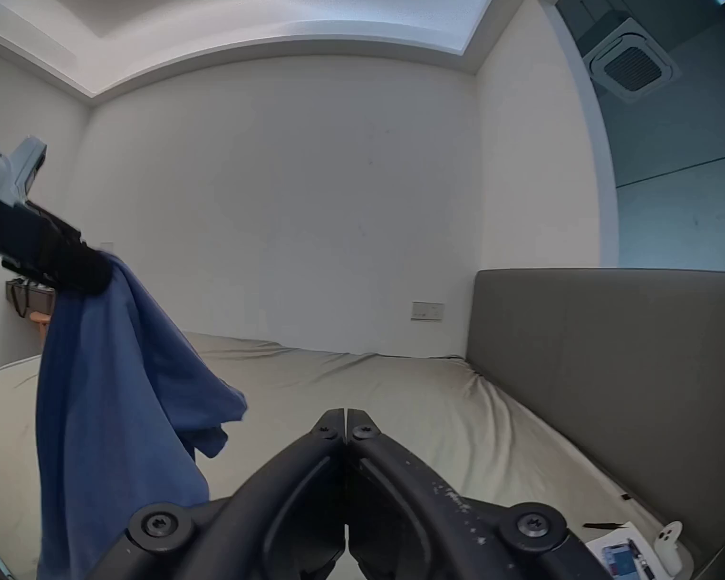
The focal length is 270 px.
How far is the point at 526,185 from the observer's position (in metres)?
0.995

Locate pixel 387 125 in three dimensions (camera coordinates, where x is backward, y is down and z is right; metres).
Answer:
(-1.374, -0.951, 0.151)

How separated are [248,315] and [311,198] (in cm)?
72.7

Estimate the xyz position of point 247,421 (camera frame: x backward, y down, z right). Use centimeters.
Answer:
(-64.3, 36.3, -31.5)

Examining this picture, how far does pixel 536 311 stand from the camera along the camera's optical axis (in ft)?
2.705

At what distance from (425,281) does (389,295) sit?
0.209m

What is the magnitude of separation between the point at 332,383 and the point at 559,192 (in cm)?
112.6

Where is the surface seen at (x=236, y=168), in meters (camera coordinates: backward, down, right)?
(-1.356, -0.711, -0.721)

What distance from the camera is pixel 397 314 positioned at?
1427mm

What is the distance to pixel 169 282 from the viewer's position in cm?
136.7

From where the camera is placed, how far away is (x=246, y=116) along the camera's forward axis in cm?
133.9

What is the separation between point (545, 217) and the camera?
0.876 metres

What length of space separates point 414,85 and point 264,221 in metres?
1.258

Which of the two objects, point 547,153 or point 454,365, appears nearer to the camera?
point 547,153

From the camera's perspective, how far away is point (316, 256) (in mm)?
1399

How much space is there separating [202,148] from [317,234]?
3.139ft

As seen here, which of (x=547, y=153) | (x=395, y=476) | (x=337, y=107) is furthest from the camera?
(x=337, y=107)

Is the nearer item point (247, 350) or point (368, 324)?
point (247, 350)

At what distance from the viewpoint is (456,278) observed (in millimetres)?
1424

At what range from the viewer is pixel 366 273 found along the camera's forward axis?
141.2 cm

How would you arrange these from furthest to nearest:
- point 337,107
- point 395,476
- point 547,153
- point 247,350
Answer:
point 337,107 > point 247,350 > point 547,153 > point 395,476

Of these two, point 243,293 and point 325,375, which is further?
point 243,293

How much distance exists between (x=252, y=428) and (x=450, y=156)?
1596mm
